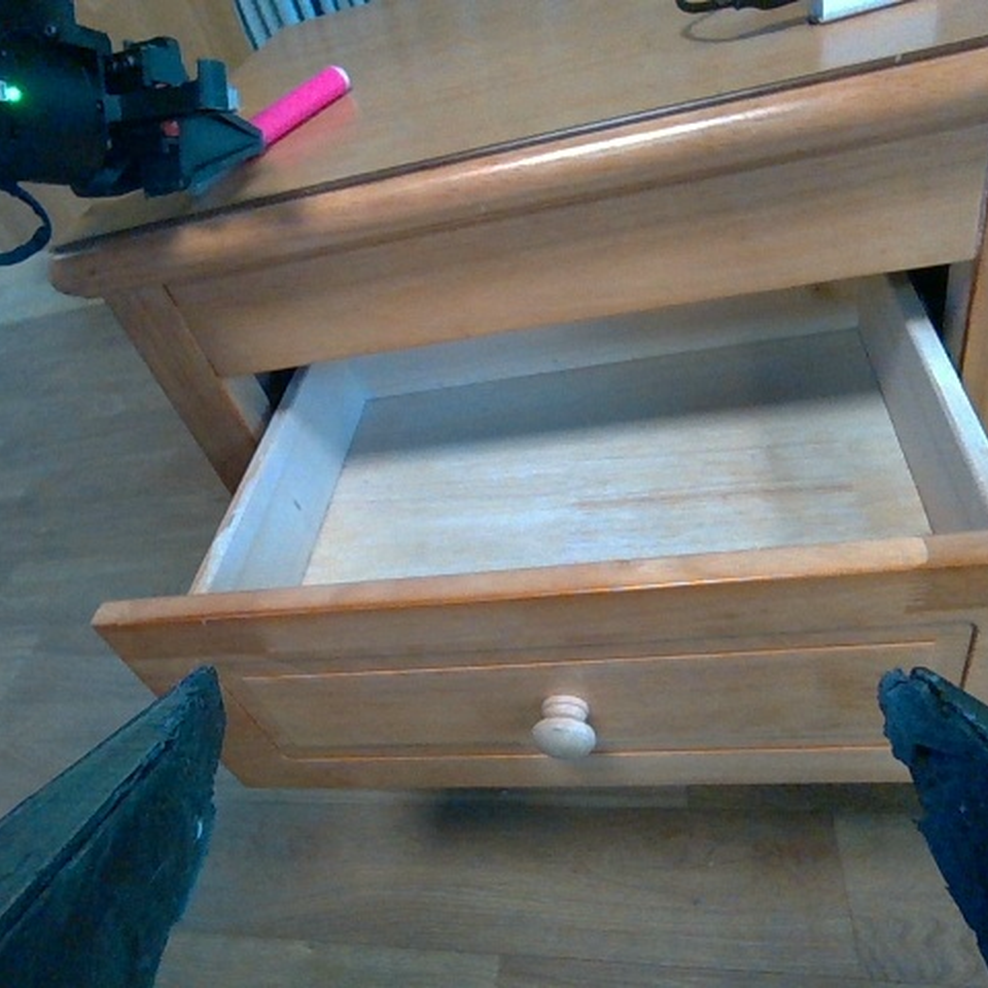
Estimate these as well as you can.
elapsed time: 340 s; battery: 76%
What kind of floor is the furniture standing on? It stands on a floor with a wood-plank look.
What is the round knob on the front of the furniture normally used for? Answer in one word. Pulling
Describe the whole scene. A wooden desk or cabinet has an empty drawer pulled open, with a pale round knob on its front. A black robotic gripper at the upper left is at one end of a bright pink stick-shaped object above the tabletop. Two dark gripper fingers show at the lower left and right edges.
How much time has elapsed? 340 seconds
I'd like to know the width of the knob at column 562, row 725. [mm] From the image, the width of the knob at column 562, row 725 is estimated at 23 mm.
